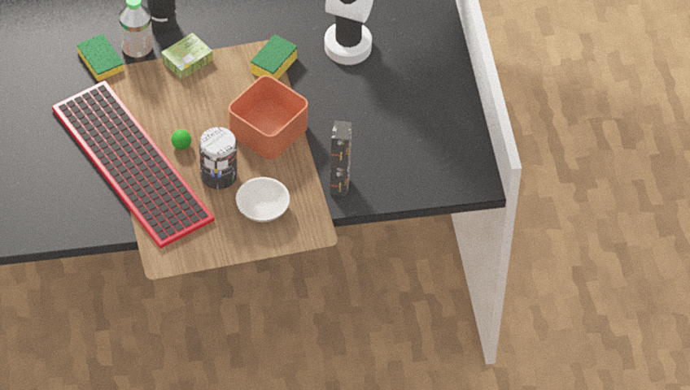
For this image, determine the depth of the ball at (181, 139). Answer: roughly 483cm
How far from the camera would you say the bottle at (136, 31) is? Answer: roughly 493cm
How far is the point at (45, 350) from where the picture was taken? Answer: roughly 528cm
Is distance camera to the bin at (268, 117) smaller than 900cm? (yes/no) Answer: yes
How far from the camera would you say the bowl at (262, 199) is? Answer: roughly 479cm
